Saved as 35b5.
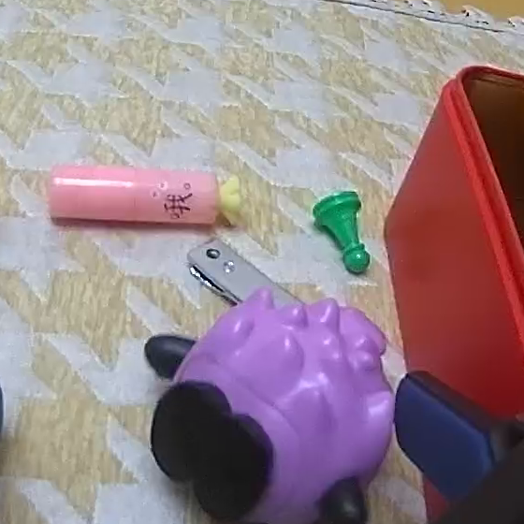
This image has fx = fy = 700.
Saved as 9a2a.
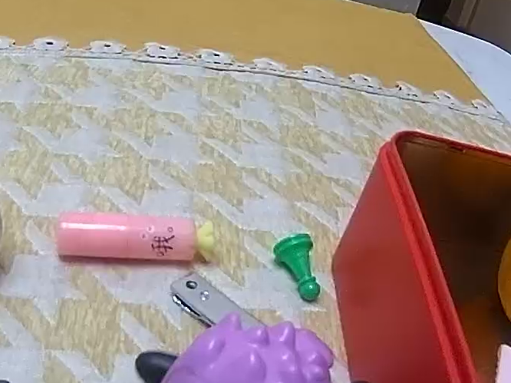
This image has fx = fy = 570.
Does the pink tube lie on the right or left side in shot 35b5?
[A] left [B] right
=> A
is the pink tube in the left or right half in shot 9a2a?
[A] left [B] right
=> A
